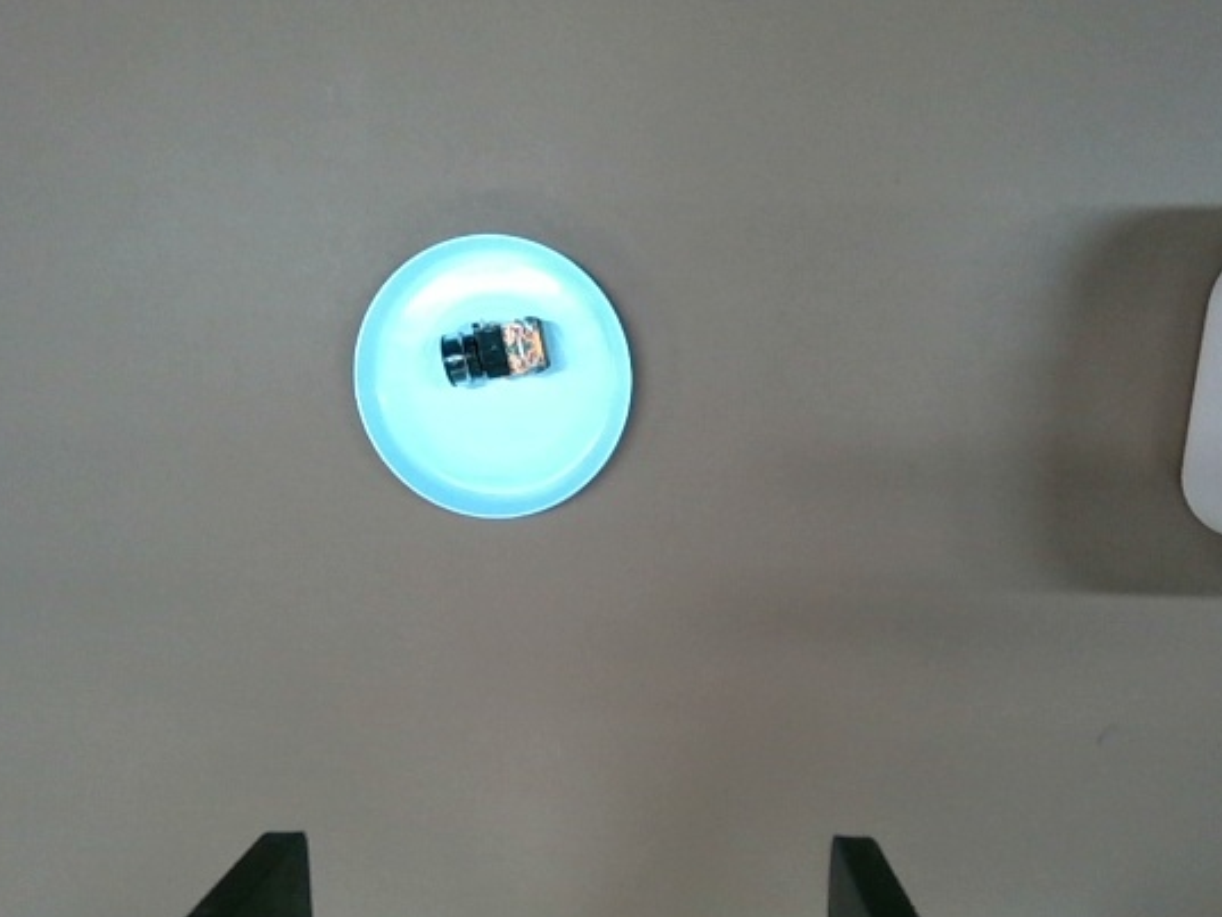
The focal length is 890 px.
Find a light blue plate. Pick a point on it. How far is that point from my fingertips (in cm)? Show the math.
Where the fingertips would meet: pixel (570, 884), depth ≈ 16.4 cm
Light blue plate: pixel (499, 449), depth ≈ 61.1 cm
Forward = object depth − fingertip depth = 61.1 − 16.4 = 44.7 cm
Right of the fingertips ≈ -7.7 cm
Down from the fingertips ≈ -13.3 cm
Straight-line distance = √(forward² + right² + down²) = √(44.7² + (-7.7)² + (-13.3)²) = 47.3 cm
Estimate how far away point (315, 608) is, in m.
0.649
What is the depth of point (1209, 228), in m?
0.562
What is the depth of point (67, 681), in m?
0.671
